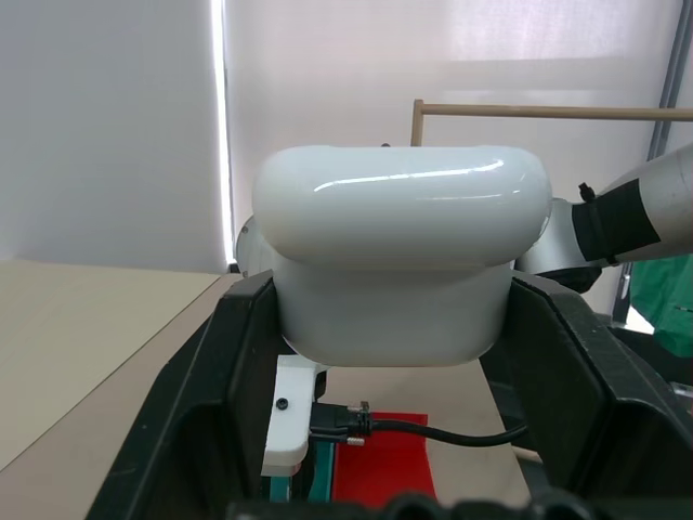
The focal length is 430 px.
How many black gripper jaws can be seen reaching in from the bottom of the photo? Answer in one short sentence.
There are two black gripper jaws.

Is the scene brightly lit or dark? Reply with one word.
Bright

If I'm looking through this camera, how far away is the spot at 395,255 in metres? Answer in a sentence.
That's 0.075 m.

What's the straight distance from point 564,228 over to the spot at 395,255 in metres? Tell me briefly.
Looks like 0.268 m.

Find the distance between point 3,465 and the camera. I need it in metres. Answer in a sentence.
The depth is 0.304 m.

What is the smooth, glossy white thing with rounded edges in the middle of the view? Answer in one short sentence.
It looks like a shiny white rounded part, possibly a section of a robot arm.

depth from camera for point 25,480
I need it in metres. Answer in a sentence.
That's 0.292 m.

